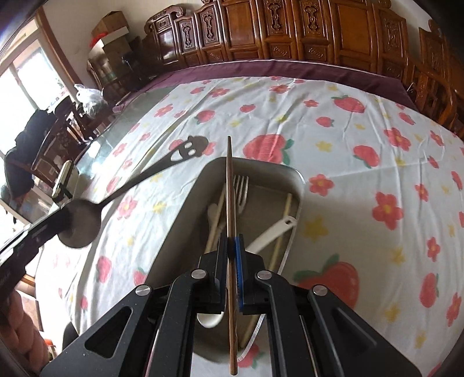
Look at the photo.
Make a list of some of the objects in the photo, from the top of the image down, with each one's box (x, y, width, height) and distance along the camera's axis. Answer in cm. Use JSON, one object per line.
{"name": "metal tray", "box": [146, 157, 159, 205], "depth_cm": 22.7}
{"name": "metal fork", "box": [215, 175, 34, 64], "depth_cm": 24.0}
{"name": "white plastic spoon", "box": [197, 216, 100, 112], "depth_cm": 13.9}

